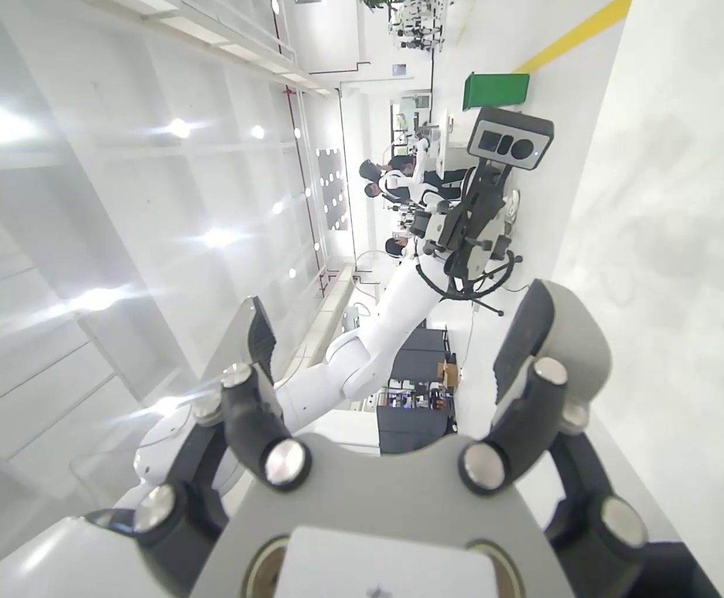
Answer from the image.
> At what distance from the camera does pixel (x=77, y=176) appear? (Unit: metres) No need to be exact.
3.2 m.
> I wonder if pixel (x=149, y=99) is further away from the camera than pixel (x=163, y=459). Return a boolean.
True
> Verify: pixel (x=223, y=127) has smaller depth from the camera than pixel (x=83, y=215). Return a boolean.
False
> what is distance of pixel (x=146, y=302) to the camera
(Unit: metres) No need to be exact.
3.8 m.
